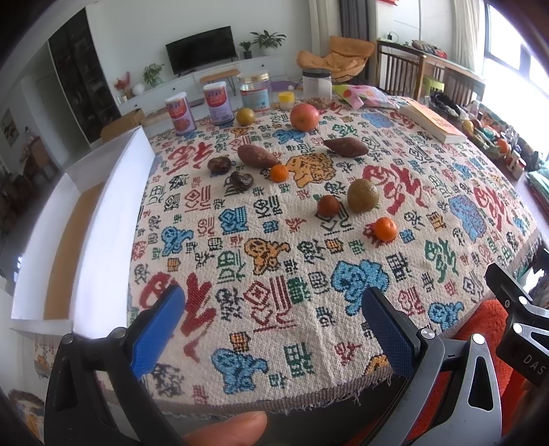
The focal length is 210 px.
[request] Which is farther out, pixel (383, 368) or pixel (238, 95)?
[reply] Pixel (238, 95), by depth.
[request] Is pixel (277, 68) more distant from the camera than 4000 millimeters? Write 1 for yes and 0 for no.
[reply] 0
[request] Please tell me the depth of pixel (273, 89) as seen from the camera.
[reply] It's 2155 millimeters away.
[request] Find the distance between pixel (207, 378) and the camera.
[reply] 189 millimeters from the camera.
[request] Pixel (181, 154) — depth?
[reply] Somewhere near 477 millimeters.
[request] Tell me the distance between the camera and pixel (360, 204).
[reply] Approximately 284 millimeters.
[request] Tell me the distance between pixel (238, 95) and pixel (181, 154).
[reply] That's roughly 2196 millimeters.
